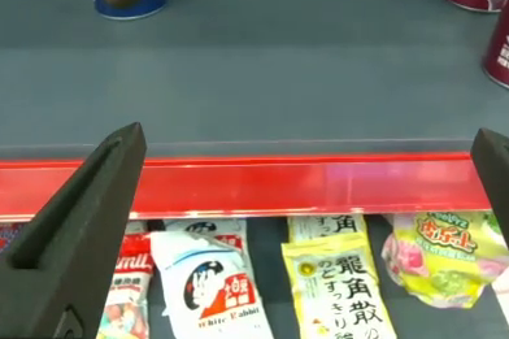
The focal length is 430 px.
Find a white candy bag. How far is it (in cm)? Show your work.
Location: (212, 299)
Endpoints: (167, 308), (256, 290)
Size in the image = √((256 - 167)² + (308 - 290)²) = 91 px
Physical size ≈ 12.2 cm
Depth = focal length × physical size / size in the image = 430 × 12.2 / 91 = 57.6 cm
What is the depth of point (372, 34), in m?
0.36
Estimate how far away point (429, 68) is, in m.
0.33
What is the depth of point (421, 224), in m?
0.56
